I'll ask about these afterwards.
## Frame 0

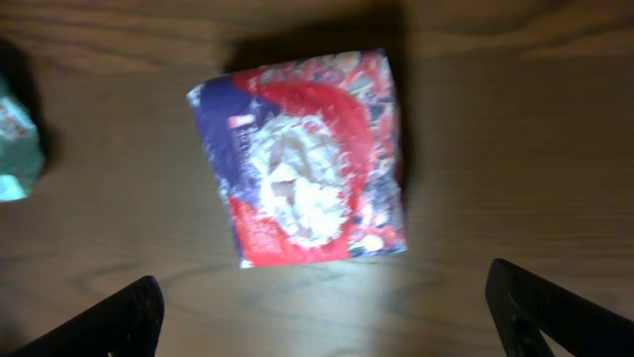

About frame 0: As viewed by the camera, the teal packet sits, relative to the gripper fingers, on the left.
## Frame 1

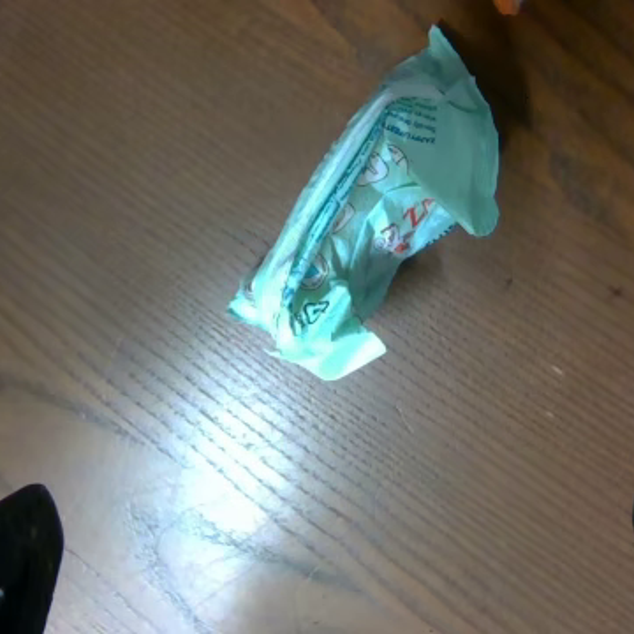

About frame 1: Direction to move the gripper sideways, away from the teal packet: left.
